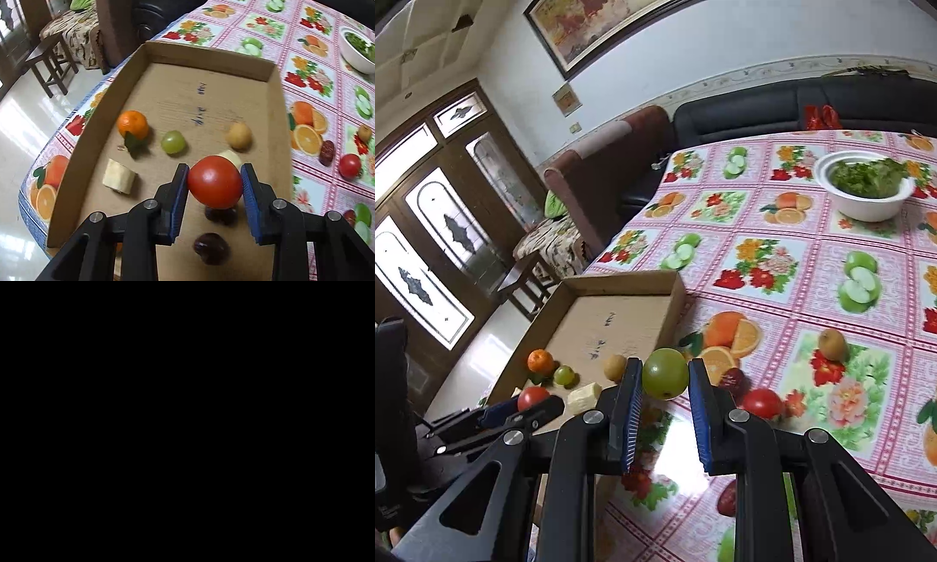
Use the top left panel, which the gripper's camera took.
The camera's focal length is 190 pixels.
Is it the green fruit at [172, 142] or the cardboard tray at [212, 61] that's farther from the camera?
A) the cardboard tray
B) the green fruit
A
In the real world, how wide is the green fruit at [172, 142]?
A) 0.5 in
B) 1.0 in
B
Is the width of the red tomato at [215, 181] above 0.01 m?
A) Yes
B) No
A
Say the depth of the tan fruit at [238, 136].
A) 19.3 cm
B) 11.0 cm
A
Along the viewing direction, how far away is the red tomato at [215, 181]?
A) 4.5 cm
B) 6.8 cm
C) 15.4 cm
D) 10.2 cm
D
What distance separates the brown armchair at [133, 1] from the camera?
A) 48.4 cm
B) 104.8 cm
B
